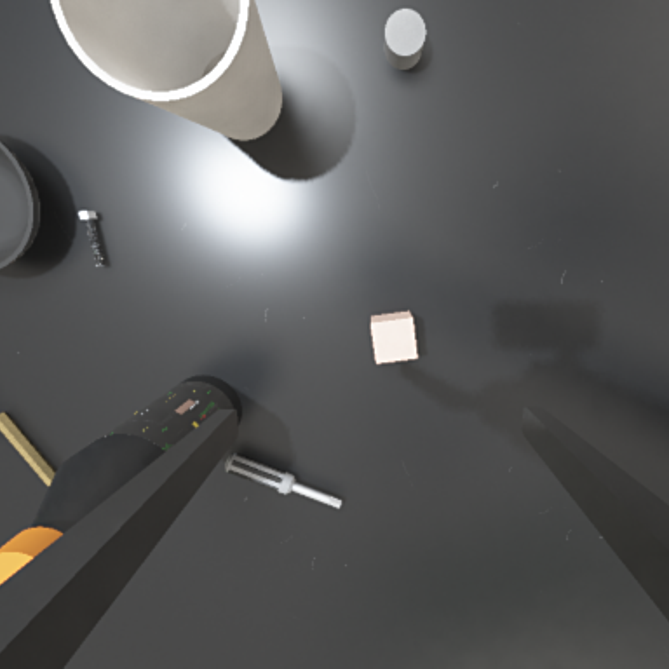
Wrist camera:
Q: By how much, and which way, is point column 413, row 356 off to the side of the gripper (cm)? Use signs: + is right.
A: +2.4
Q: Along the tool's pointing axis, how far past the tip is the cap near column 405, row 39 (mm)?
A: 156
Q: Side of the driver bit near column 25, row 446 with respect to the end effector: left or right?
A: left
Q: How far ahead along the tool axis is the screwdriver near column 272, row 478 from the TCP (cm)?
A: 16.3
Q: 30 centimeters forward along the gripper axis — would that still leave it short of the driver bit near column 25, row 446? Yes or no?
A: No
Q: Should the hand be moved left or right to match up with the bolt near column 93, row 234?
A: left
